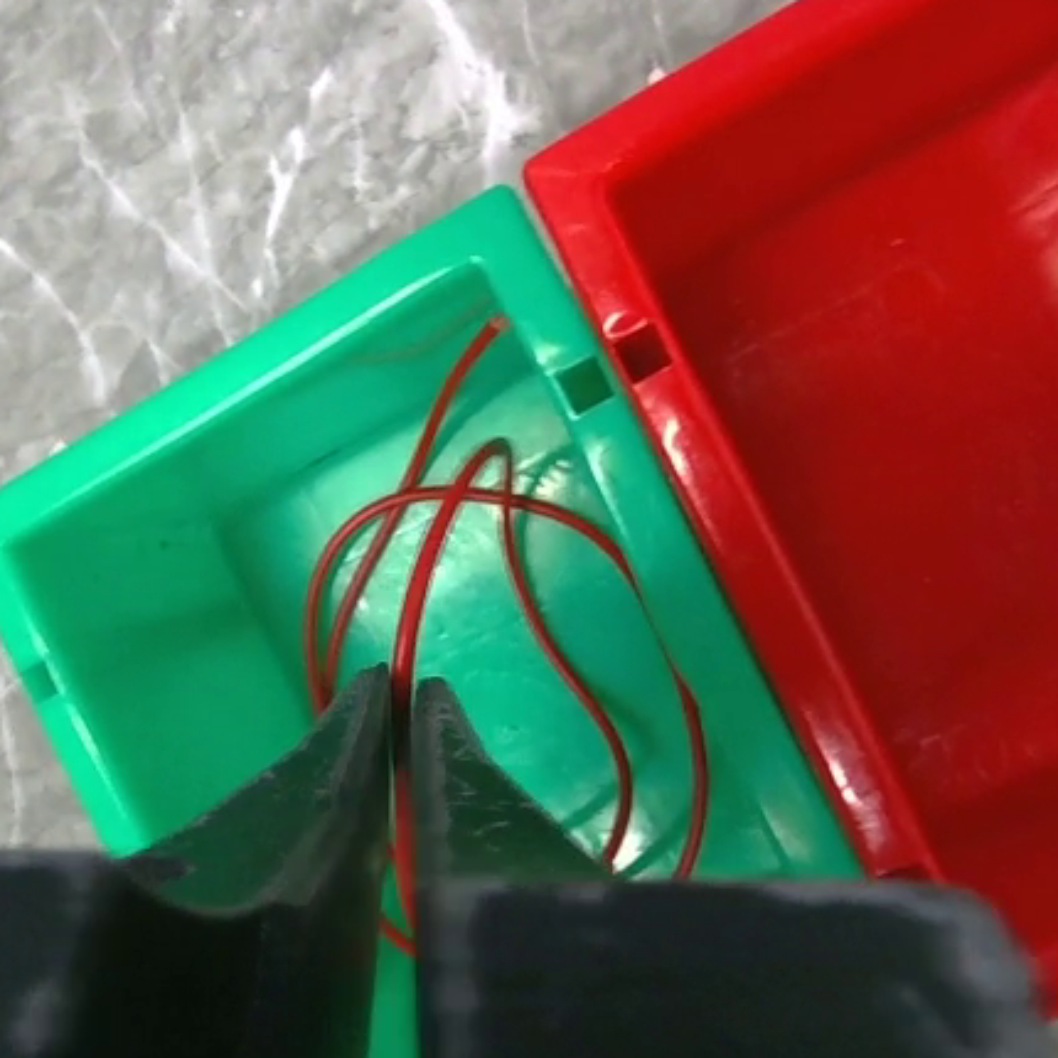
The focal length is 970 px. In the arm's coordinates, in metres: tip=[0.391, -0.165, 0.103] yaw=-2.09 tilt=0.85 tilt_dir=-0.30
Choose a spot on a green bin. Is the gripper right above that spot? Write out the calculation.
Green bin: pixel (151, 451)
Where the gripper would land: (506, 634)
Offset right in the image: about -0.049 m
Offset up in the image: about 0.039 m
Image right, in the arm's axes = (cos(yaw), sin(yaw)) = (cos(-2.09), sin(-2.09)) = (-0.496, -0.868)
Image up, in the arm's axes = (-sin(yaw), cos(yaw)) = (0.868, -0.496)
Move = offset right * image right + offset up * image up = -0.049 * (-0.496, -0.868) + 0.039 * (0.868, -0.496) = (0.058, 0.023) m
Goal = tip + move = (0.391, -0.165) + (0.058, 0.023) = (0.449, -0.142) m
Length of the move = sqrt(0.058^2 + 0.023^2) = 0.062 m
Lined up (within 0.02 m)? 0.062 >= 0.02, so no
